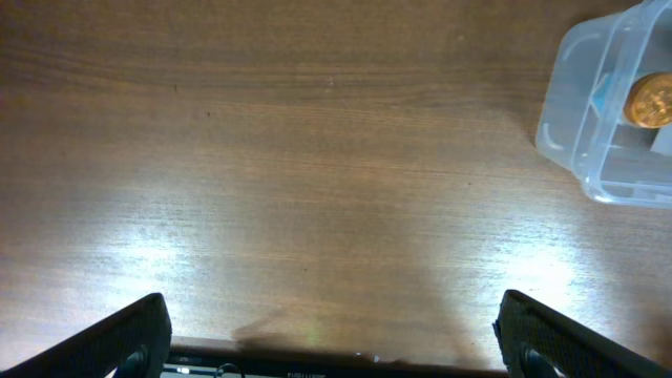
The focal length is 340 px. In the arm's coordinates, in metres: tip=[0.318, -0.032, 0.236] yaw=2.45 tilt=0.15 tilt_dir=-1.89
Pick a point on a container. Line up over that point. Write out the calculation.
Container: at (616, 46)
Where the gripper would land: (350, 146)
Offset right in the image ≈ 0.170 m
Offset up in the image ≈ 0.083 m
Image right, in the arm's axes = (cos(yaw), sin(yaw)) = (cos(2.45), sin(2.45)) = (-0.770, 0.638)
Image up, in the arm's axes = (-sin(yaw), cos(yaw)) = (-0.638, -0.770)
Move = offset right × image right + offset up × image up = 0.170 × (-0.770, 0.638) + 0.083 × (-0.638, -0.770) = (-0.184, 0.045) m
Goal = tip + move = (0.318, -0.032) + (-0.184, 0.045) = (0.134, 0.013) m
Distance to move = √((-0.184)² + 0.045²) = 0.189 m
Lined up already (within 0.02 m)? 0.189 ≥ 0.02, so no
